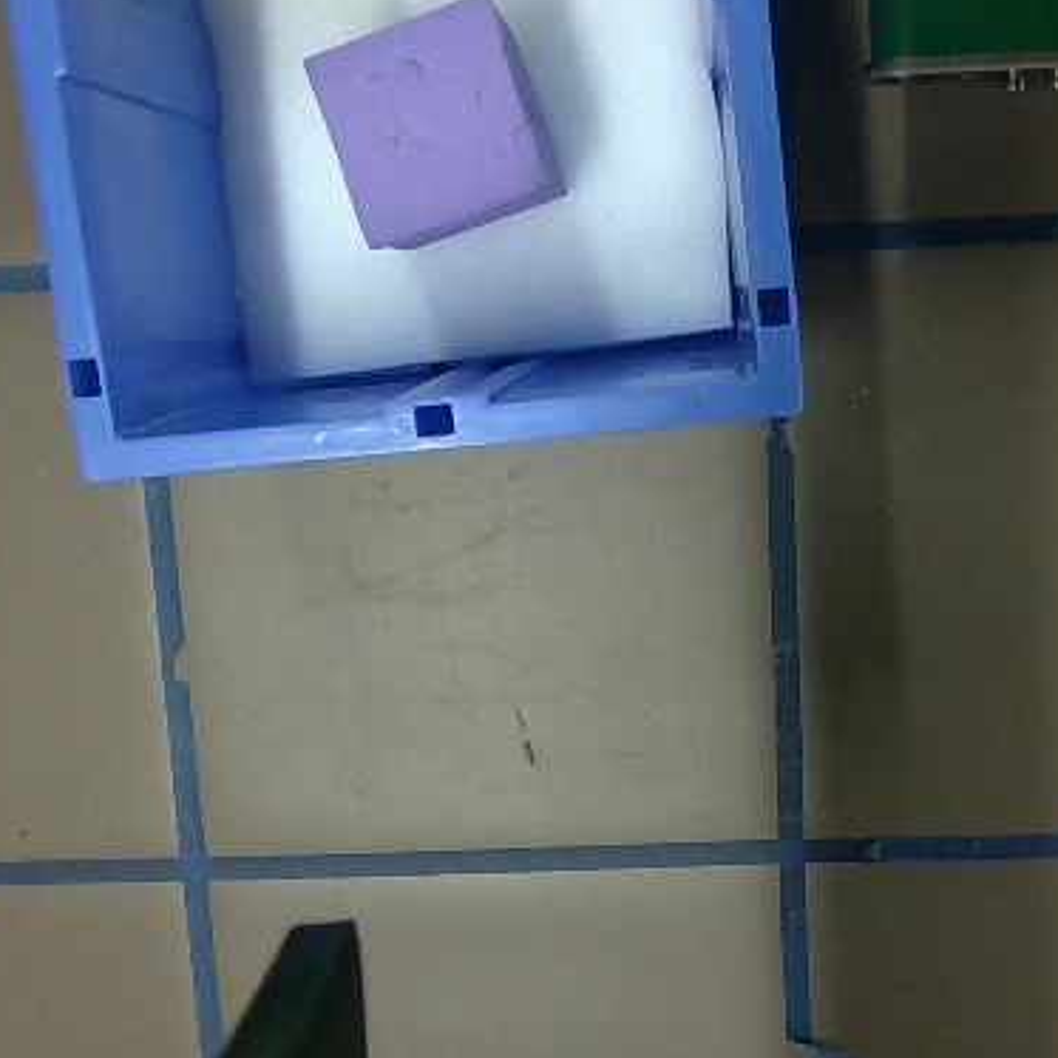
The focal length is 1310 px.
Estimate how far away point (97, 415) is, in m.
0.36
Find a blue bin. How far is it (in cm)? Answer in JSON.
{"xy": [112, 43], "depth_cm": 37.5}
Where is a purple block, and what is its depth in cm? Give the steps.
Pixel: (426, 100)
Endpoints: (399, 25), (470, 225)
Span in the image = √((470 − 399)² + (225 − 25)²) = 212 px
Physical span ≈ 6.3 cm
Depth = focal length × physical span / span in the image = 1310 × 6.3 / 212 = 38.9 cm
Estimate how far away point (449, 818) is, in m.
0.52
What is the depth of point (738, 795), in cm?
51.0
